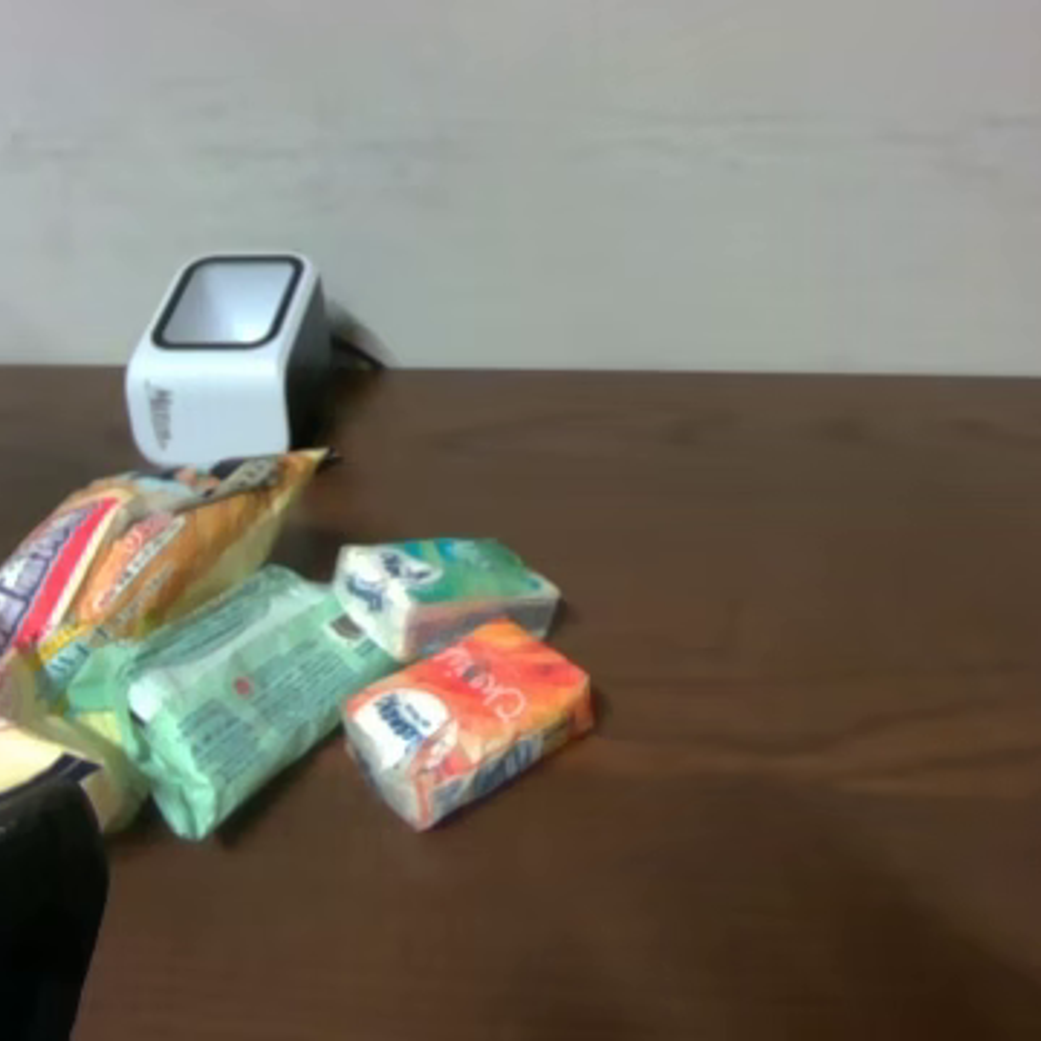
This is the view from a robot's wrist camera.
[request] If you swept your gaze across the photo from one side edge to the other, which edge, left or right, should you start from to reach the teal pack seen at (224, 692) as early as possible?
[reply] left
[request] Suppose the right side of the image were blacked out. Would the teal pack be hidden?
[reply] no
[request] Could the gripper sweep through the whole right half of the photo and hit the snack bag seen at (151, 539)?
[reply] no
